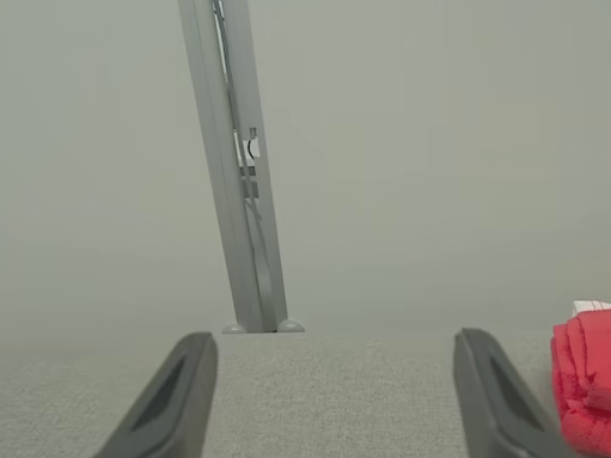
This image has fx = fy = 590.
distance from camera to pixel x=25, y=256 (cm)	79
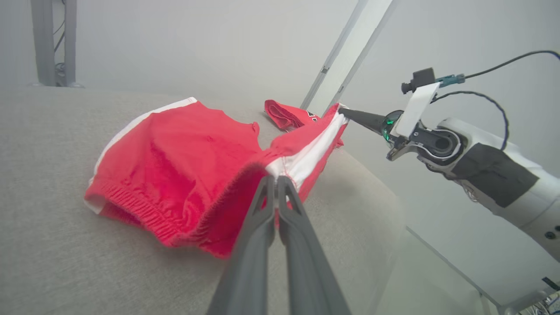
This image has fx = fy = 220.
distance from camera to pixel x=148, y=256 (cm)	17
